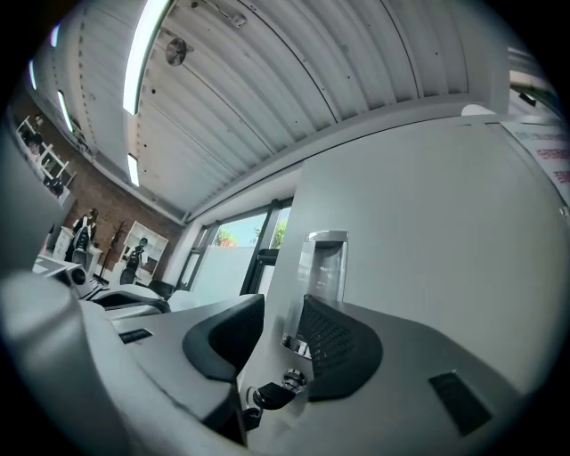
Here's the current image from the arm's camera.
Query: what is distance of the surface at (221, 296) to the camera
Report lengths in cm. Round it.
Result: 143
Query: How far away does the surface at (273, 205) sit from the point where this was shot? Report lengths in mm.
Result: 1543
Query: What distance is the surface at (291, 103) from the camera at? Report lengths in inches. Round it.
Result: 35
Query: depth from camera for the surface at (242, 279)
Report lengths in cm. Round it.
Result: 135
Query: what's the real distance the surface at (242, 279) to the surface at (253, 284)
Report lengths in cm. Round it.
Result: 26
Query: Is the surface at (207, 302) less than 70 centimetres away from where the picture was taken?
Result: No
